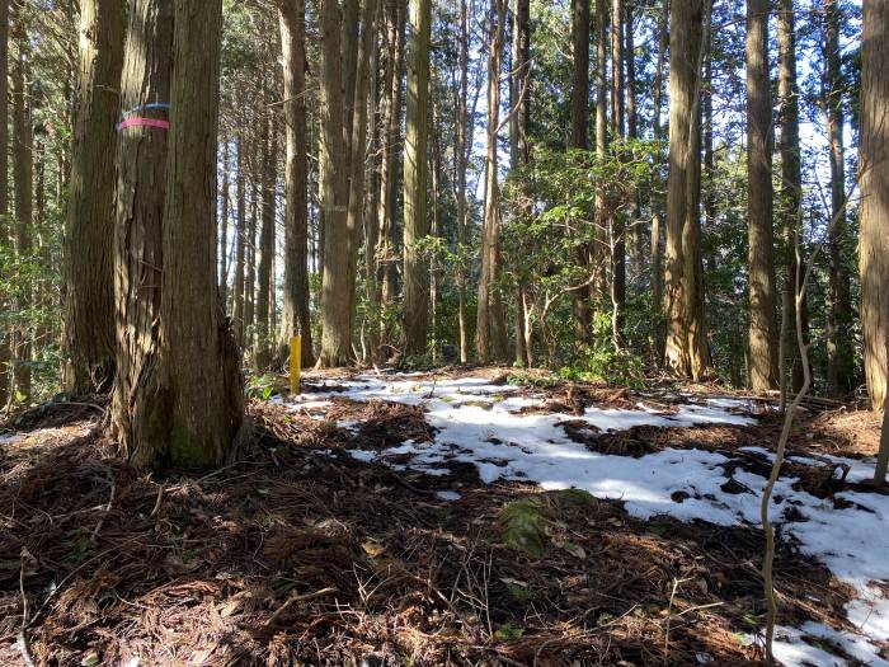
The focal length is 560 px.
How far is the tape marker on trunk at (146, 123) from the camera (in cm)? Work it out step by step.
Endpoints: (118, 123), (169, 123)
Physical size ≈ 28.8 cm
Size in pixels = 169 - 118 = 51 px
Distance = focal length × physical size / size in pixels = 560 × 28.8 / 51 = 316.2 cm
